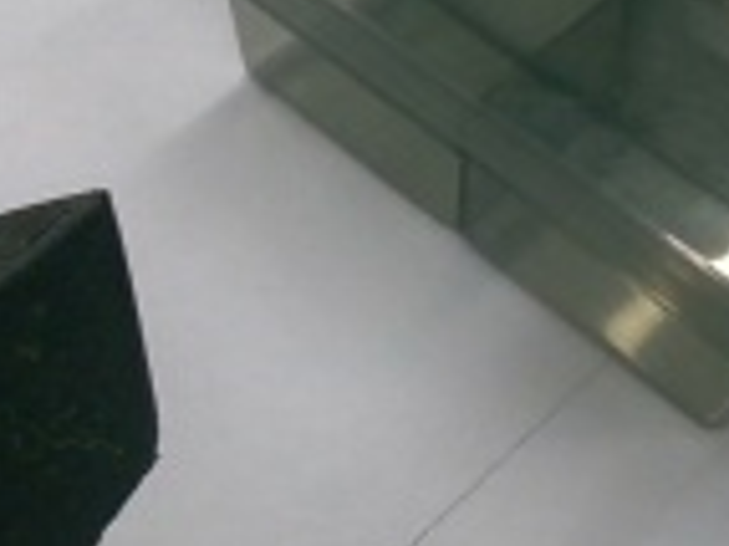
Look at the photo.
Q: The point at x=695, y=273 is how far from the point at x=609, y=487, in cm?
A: 4.8 centimetres.
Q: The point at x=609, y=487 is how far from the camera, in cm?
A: 19.2 centimetres.
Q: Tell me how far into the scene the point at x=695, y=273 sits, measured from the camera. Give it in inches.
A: 6.4 inches.
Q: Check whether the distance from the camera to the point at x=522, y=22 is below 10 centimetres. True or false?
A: False.
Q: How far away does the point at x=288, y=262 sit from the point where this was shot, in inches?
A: 8.7 inches.
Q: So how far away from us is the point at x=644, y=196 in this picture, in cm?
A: 17.0 centimetres.
